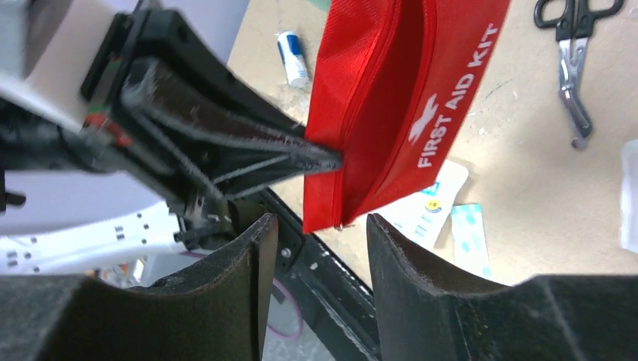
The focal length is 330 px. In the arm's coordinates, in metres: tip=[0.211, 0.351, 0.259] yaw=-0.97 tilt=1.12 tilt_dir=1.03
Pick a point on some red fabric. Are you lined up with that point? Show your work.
Red fabric: pixel (406, 49)
Spot straight below the gripper: (478, 211)
Error right in the picture ~ 0.029 m, ignoring height (the point only appears left of the landing spot because of the viewpoint)
Error up in the picture ~ 0.081 m
Picture right, in the arm's axes = (cos(yaw), sin(yaw)) = (cos(-0.97), sin(-0.97)) = (0.565, -0.825)
Picture up, in the arm's axes = (-sin(yaw), cos(yaw)) = (0.825, 0.565)
Move = error right * picture right + error up * picture up = 0.029 * (0.565, -0.825) + 0.081 * (0.825, 0.565) = (0.083, 0.022) m
Target = tip + move = (0.211, 0.351) + (0.083, 0.022) = (0.294, 0.373) m
Distance to move = sqrt(0.083**2 + 0.022**2) = 0.086 m
Lined up (within 0.02 m)? 0.086 >= 0.02, so no
